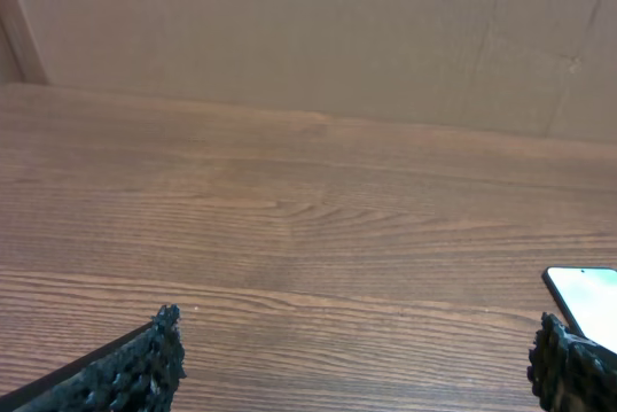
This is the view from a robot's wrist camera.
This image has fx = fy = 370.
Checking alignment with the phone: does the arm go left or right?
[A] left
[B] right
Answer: B
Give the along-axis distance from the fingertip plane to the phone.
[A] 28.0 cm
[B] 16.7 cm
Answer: B
